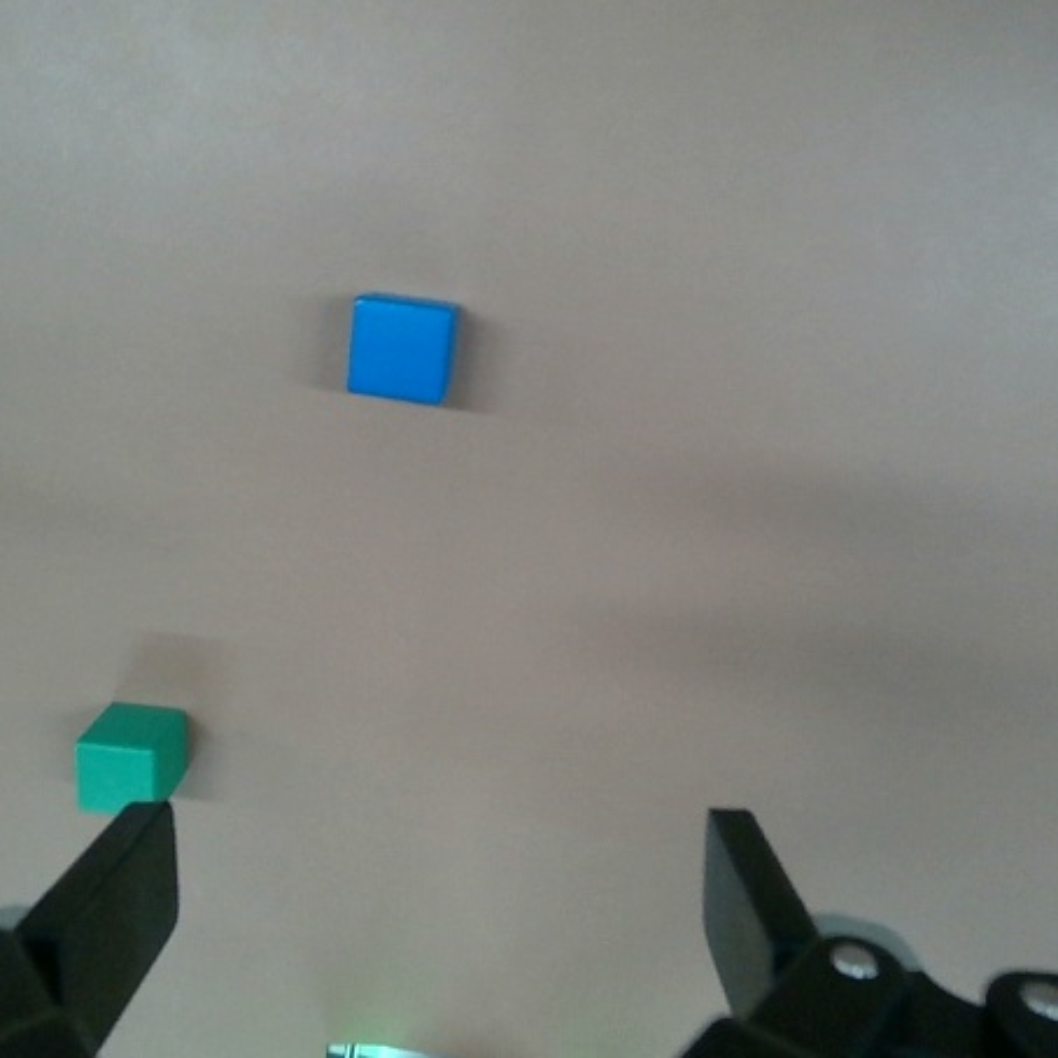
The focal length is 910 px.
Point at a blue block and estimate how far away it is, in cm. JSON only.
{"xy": [401, 346], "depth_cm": 47.4}
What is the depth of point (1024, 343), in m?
0.503
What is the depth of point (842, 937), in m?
0.109
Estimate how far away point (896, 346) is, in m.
0.505
